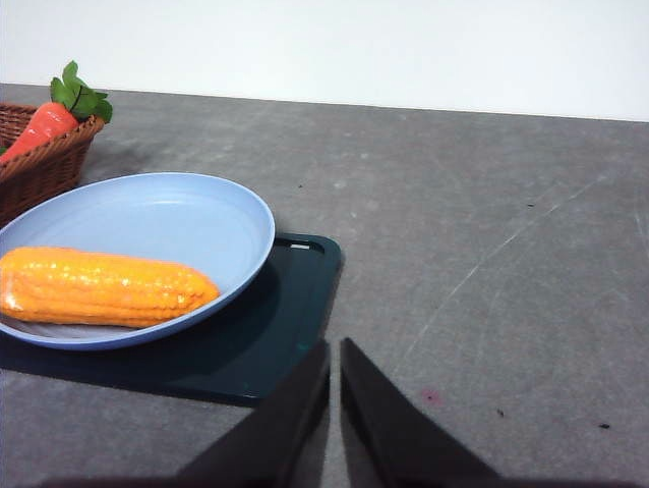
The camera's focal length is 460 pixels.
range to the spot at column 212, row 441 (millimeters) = 230
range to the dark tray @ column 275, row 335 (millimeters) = 287
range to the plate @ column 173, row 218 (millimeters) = 385
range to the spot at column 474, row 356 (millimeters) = 276
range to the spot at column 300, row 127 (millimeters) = 611
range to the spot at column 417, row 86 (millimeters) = 663
